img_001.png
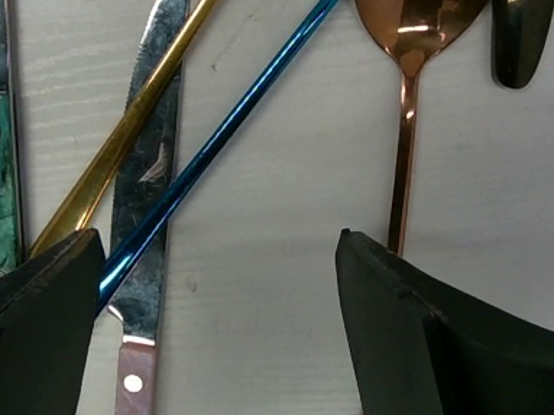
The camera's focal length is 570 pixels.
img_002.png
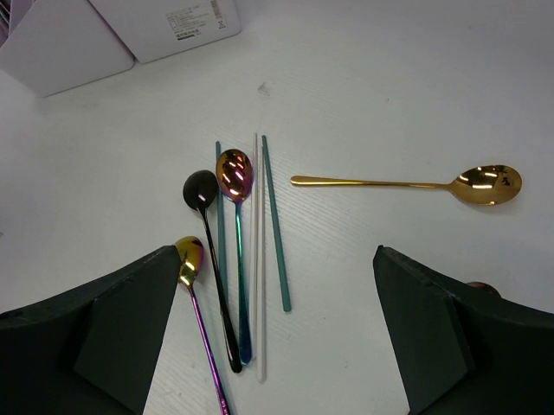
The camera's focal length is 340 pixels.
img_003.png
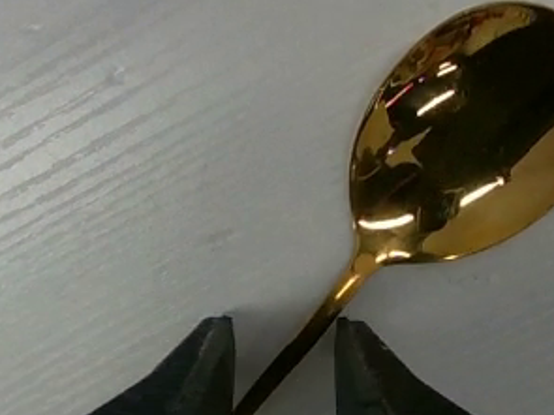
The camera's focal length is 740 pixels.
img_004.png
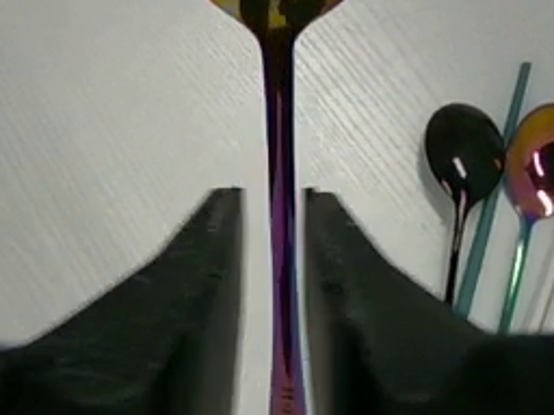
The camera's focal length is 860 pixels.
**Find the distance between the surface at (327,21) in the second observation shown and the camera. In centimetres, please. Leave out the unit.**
41.6

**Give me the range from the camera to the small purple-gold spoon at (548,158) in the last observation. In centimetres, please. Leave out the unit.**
39.2

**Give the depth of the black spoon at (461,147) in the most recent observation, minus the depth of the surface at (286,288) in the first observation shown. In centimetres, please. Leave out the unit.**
21.8

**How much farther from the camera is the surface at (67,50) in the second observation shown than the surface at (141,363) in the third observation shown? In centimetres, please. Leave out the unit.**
24.6

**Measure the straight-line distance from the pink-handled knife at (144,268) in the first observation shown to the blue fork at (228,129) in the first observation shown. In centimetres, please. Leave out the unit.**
5.0

